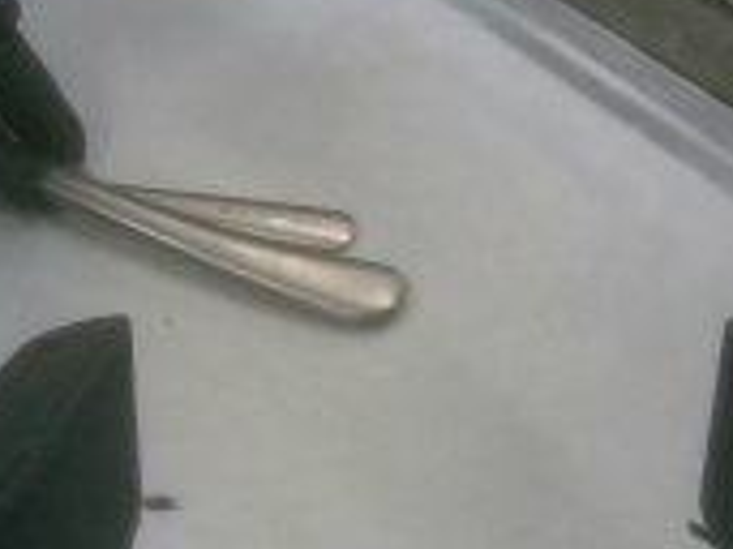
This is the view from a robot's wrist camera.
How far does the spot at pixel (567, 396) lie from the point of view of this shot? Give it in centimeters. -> 22.1 centimeters.
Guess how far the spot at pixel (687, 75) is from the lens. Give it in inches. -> 10.6 inches.
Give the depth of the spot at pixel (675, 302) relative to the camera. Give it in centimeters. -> 23.3 centimeters.
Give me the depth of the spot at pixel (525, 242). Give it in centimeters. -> 24.8 centimeters.
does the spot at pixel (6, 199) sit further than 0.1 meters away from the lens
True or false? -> True.
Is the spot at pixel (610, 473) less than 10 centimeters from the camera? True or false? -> False.
